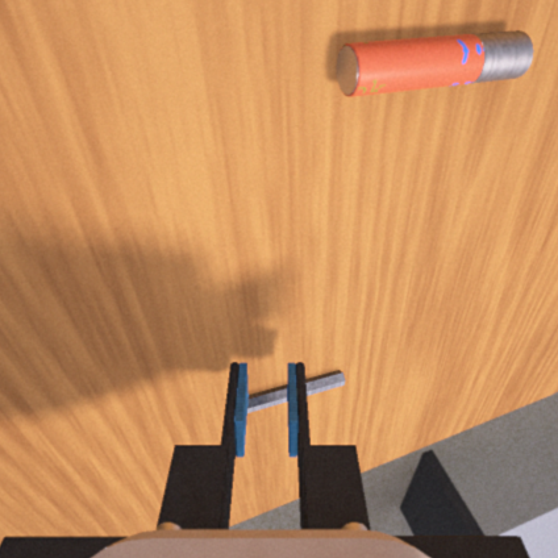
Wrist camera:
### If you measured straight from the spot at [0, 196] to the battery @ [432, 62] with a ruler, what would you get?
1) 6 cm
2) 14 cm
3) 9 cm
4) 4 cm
3

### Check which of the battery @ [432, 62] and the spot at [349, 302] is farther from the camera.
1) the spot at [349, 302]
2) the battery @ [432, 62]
1

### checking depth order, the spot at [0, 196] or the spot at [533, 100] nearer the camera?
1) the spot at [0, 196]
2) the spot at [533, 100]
1

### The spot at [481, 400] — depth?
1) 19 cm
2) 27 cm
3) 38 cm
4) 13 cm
2

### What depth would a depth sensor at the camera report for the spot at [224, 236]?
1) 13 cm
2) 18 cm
1

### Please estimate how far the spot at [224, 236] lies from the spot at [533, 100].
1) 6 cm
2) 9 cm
2

